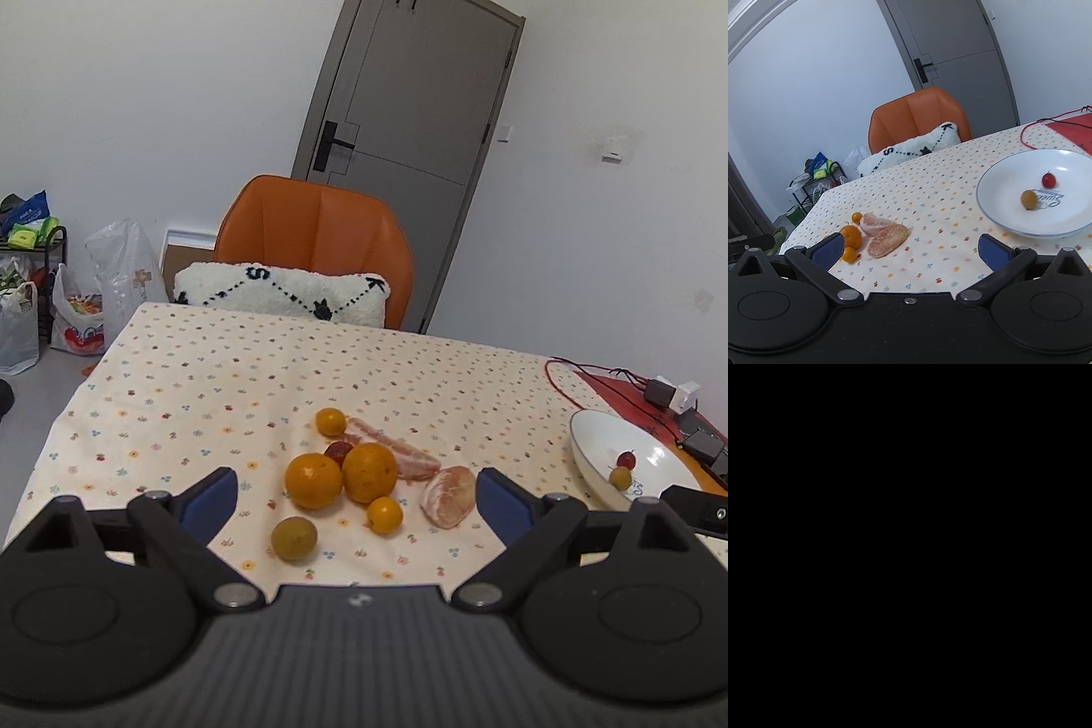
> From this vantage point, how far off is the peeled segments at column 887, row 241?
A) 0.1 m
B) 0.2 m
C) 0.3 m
C
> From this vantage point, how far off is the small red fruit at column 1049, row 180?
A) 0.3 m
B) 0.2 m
A
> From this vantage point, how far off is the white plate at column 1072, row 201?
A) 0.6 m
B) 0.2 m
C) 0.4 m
B
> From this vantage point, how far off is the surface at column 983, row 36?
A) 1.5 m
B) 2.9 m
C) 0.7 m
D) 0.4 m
A
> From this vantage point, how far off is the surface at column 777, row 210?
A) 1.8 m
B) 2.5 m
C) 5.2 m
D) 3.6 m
B
